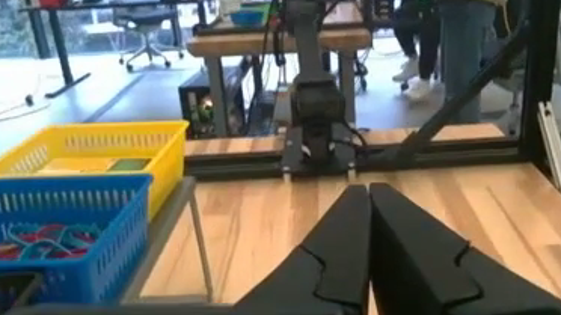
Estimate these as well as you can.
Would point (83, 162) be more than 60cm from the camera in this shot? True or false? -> false
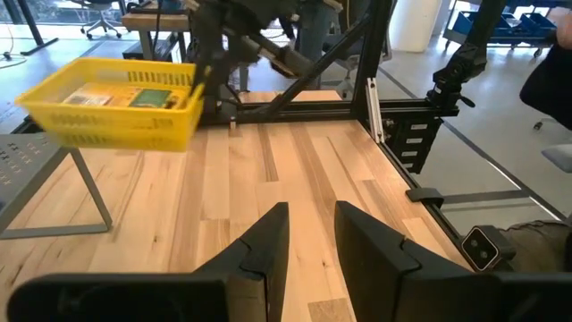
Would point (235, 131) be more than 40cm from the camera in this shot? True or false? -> true
